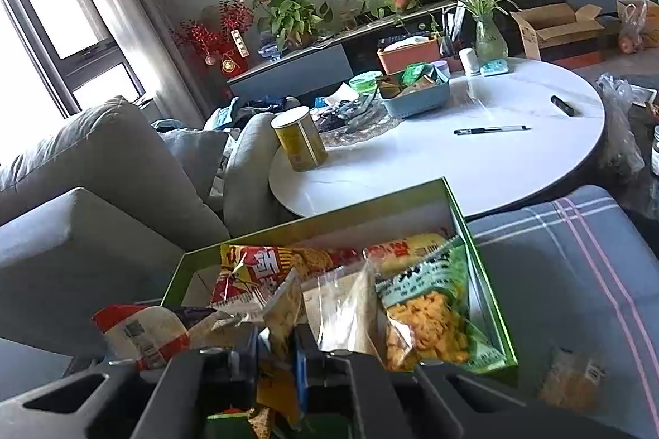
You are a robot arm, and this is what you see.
**Question:** Set the gripper width for the yellow canister: how wide is it?
**Answer:** 7.5 centimeters.

**Question:** What would a ruler say the yellow canister is, lengthwise?
**Answer:** 12.0 centimeters.

**Question:** Between the green box @ x=425, y=208 and the yellow canister @ x=295, y=128, how far is it?
**Answer:** 46.8 centimeters.

**Question:** So how far away from us is the green box in this picture?
**Answer:** 33.1 centimeters.

